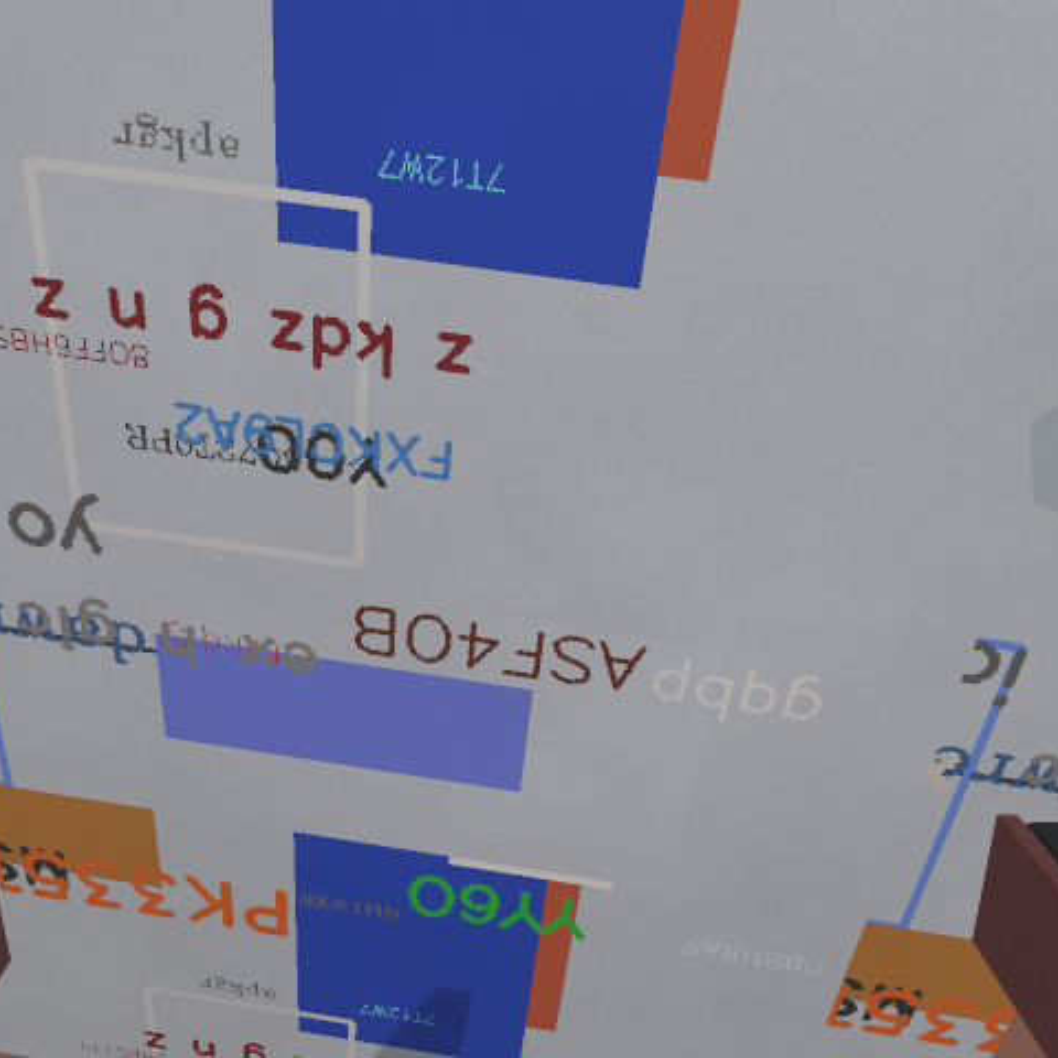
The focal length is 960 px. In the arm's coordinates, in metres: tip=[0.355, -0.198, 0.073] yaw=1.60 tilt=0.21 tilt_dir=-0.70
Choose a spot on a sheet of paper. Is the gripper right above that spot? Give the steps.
Sheet of paper: pixel (523, 499)
Where the gripper would land: (559, 554)
Offset right in the image ≈ -0.006 m
Offset up in the image ≈ 0.008 m
Image right, in the arm's axes = (cos(yaw), sin(yaw)) = (cos(1.60), sin(1.60)) = (-0.029, 1.000)
Image up, in the arm's axes = (-sin(yaw), cos(yaw)) = (-1.000, -0.029)
Move = offset right × image right + offset up × image up = -0.006 × (-0.029, 1.000) + 0.008 × (-1.000, -0.029) = (-0.008, -0.006) m
New position = tip + move = (0.355, -0.198) + (-0.008, -0.006) = (0.347, -0.204) m
Length of the move = √((-0.008)² + (-0.006)²) = 0.010 m
Lined up (within 0.02 m)? 0.010 < 0.02, so yes
